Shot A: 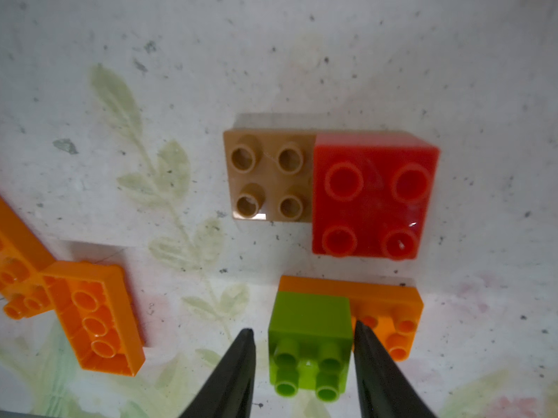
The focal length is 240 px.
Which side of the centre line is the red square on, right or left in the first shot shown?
right
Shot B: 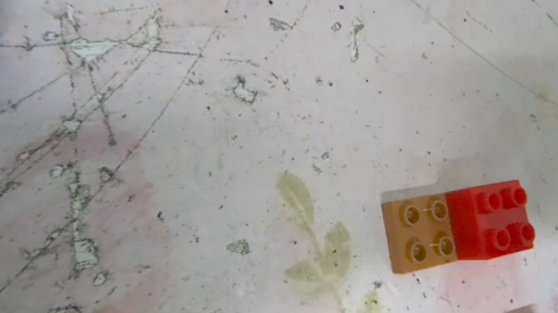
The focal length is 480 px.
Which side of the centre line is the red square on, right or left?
right
